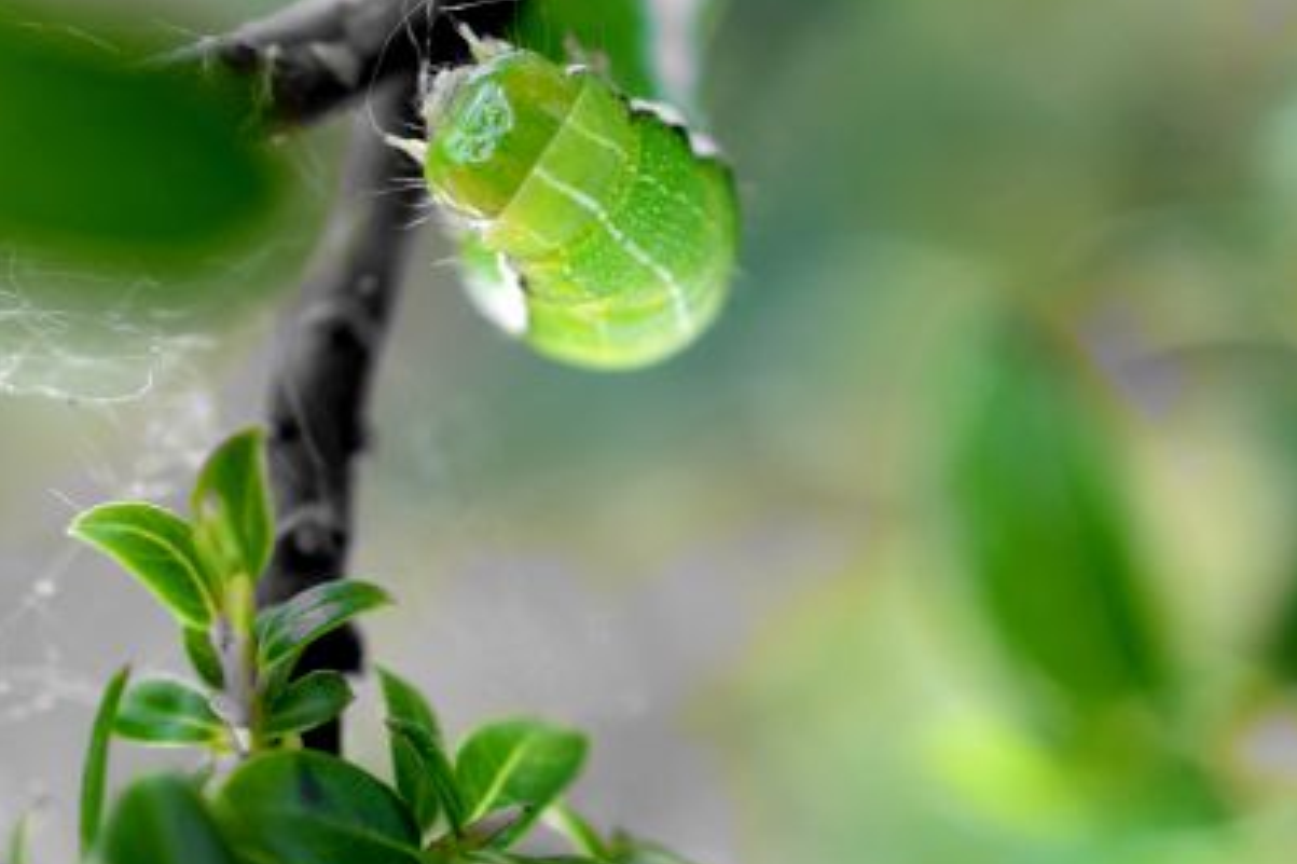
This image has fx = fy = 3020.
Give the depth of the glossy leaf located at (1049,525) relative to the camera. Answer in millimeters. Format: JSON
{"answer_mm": 200}
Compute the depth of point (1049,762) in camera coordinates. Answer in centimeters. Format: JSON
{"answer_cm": 19.7}
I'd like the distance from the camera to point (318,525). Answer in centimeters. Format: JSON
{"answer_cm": 11.8}
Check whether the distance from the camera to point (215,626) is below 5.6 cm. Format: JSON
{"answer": false}
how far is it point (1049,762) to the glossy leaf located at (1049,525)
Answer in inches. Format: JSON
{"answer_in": 0.6}
